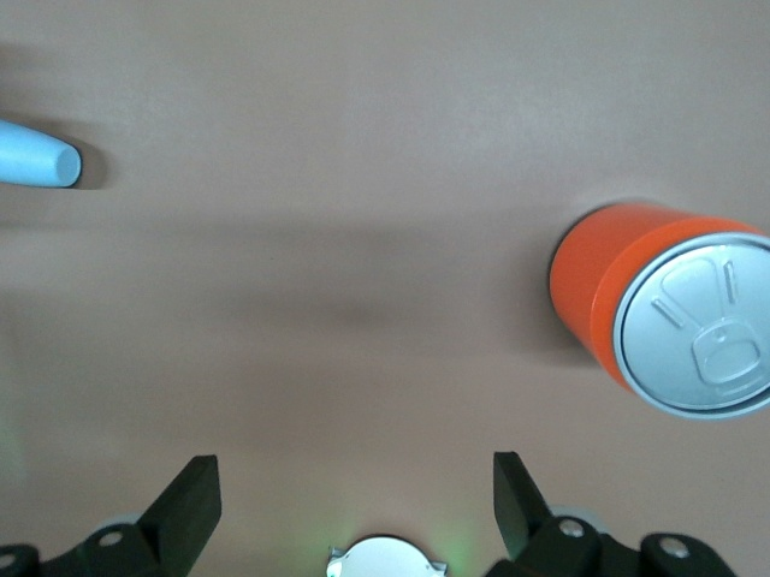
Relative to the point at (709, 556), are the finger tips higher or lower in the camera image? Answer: higher
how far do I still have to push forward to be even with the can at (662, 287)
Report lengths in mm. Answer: 222
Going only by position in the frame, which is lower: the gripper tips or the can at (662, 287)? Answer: the gripper tips
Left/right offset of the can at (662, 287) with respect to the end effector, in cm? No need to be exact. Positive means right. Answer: +24
